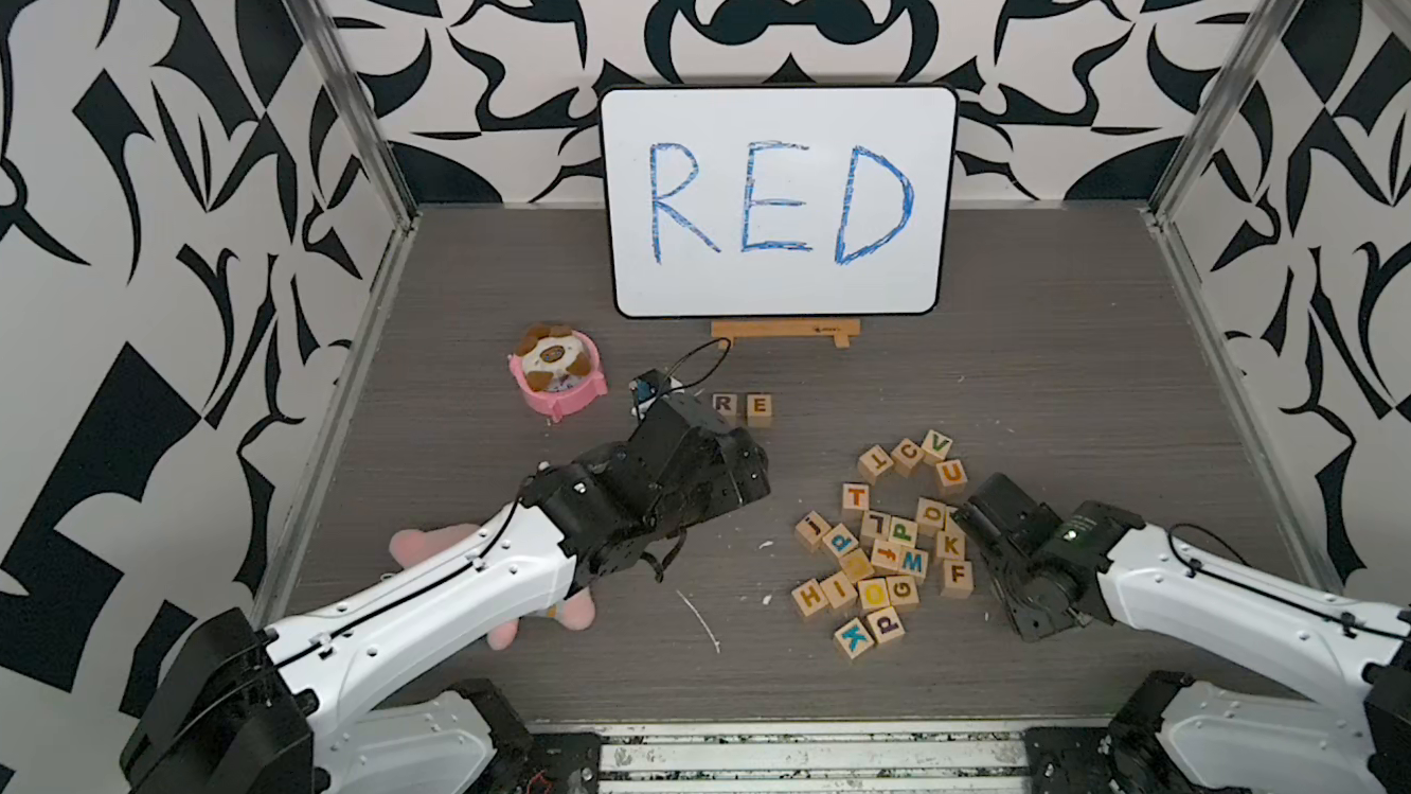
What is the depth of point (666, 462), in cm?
61.2
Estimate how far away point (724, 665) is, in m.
0.826
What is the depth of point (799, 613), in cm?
84.3
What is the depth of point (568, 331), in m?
1.001
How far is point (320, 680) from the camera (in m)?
0.429
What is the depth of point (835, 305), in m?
1.023
